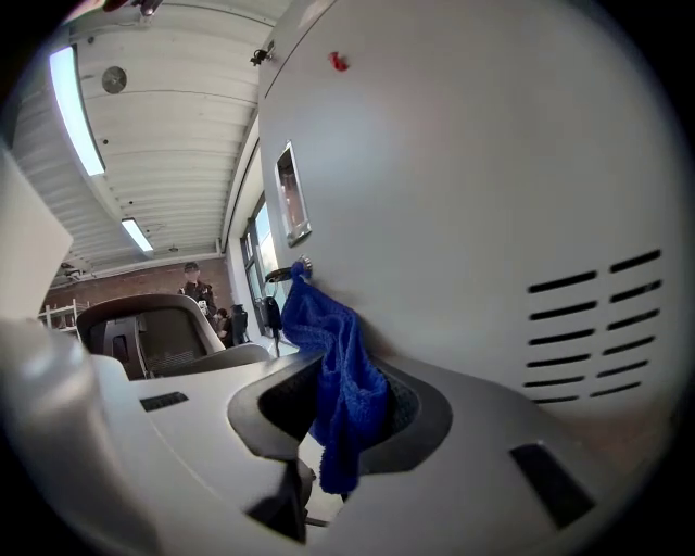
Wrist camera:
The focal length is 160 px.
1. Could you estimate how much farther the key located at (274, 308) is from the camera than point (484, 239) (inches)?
3.3 in
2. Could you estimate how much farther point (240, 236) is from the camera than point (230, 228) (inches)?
17.6 in
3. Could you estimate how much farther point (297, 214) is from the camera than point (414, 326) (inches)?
2.4 in
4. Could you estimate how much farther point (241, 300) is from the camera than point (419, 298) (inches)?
125.2 in
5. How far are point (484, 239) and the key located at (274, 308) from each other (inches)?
5.9 in
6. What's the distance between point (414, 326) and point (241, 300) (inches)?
156.8 in
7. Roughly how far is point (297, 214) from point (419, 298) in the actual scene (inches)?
4.8 in
